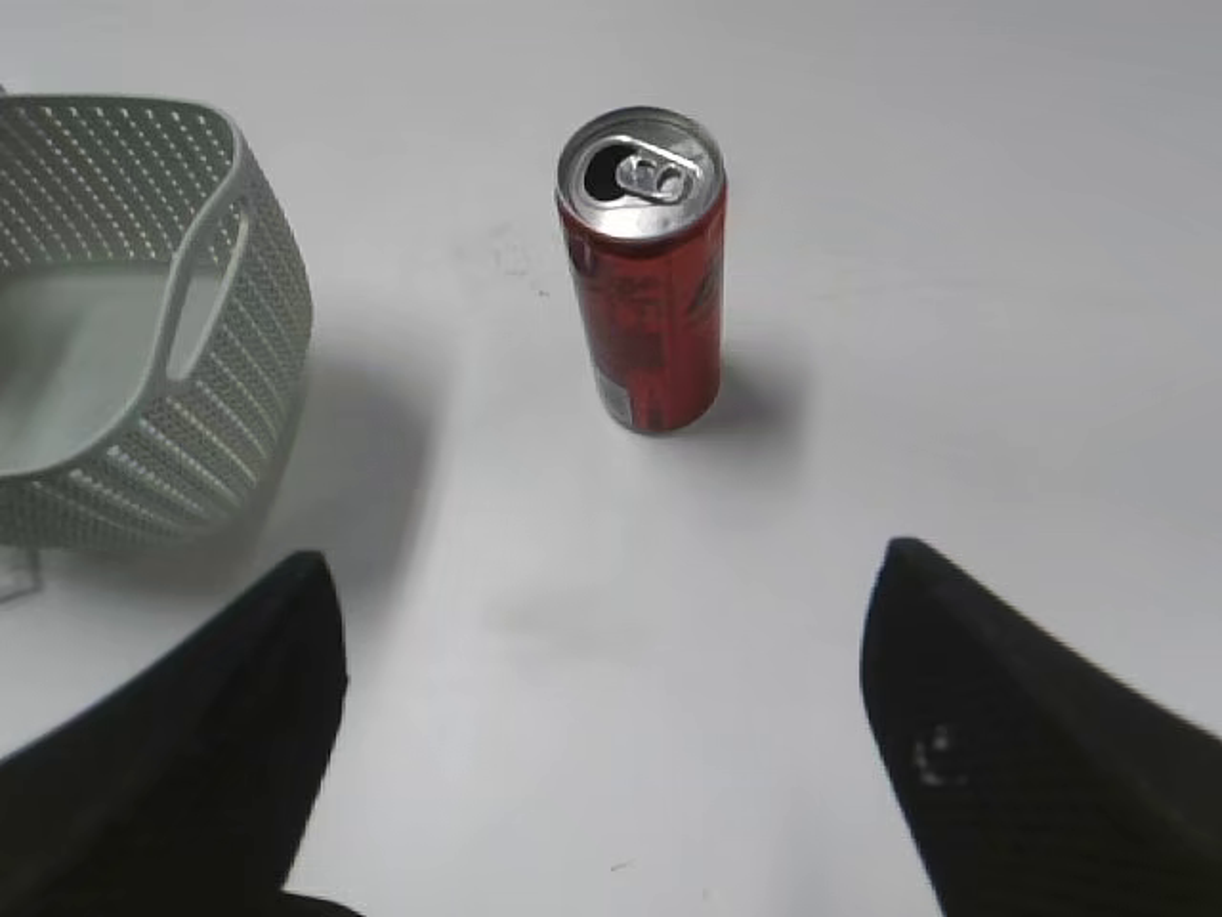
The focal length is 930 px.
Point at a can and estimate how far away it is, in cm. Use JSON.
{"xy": [642, 170], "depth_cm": 28.6}
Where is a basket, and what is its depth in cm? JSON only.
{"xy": [121, 258], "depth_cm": 39.8}
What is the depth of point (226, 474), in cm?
32.4
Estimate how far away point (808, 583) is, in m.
0.365
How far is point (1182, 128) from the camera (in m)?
0.440
